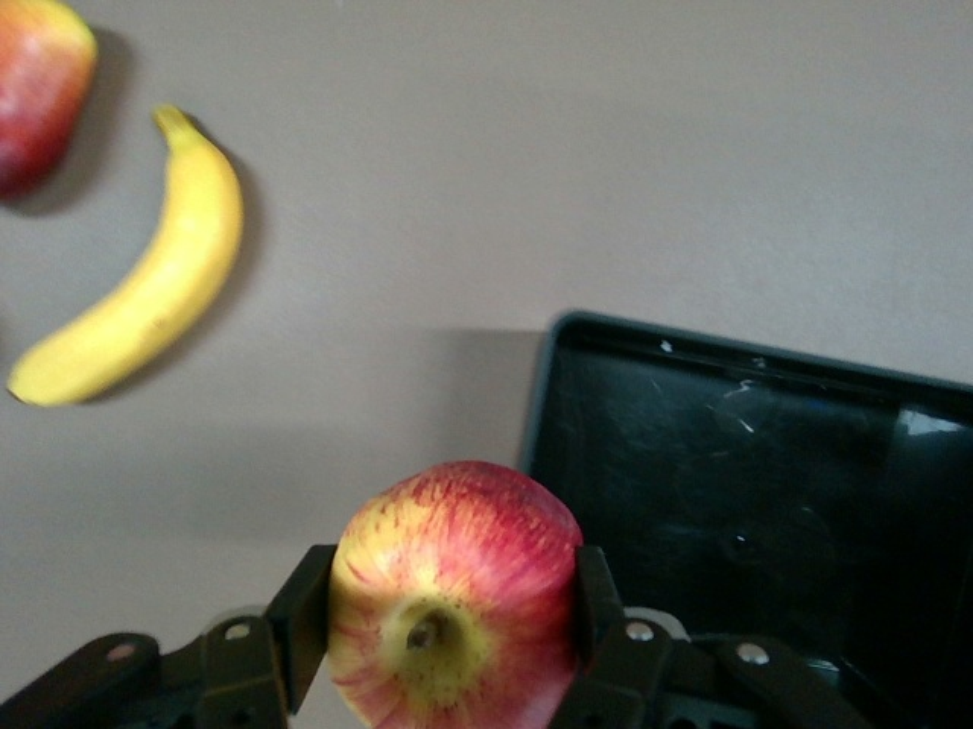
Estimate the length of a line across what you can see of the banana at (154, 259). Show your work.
Physical span ≈ 16.7 cm
Edge pixels: (76, 402), (215, 148)
Span in the image = sqrt((215 - 76)^2 + (402 - 148)^2) = 290 px
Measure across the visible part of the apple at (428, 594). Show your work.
Physical span ≈ 5.7 cm
Edge pixels: (330, 592), (573, 598)
Span in the image = sqrt((573 - 330)^2 + (598 - 592)^2) = 243 px
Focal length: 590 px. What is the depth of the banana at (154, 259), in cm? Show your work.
Distance from the camera = focal length * physical span / span in the image = 590 * 16.7 / 290 = 34.0 cm
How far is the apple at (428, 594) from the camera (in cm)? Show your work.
Distance from the camera = focal length * physical span / span in the image = 590 * 5.7 / 243 = 13.8 cm
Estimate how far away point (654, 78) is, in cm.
35.2
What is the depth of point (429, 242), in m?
0.357
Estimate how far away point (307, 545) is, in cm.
36.9
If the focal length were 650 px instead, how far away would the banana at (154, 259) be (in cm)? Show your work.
Distance from the camera = focal length * physical span / span in the image = 650 * 16.7 / 290 = 37.4 cm
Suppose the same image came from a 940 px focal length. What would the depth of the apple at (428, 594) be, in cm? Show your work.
Distance from the camera = focal length * physical span / span in the image = 940 * 5.7 / 243 = 22.0 cm
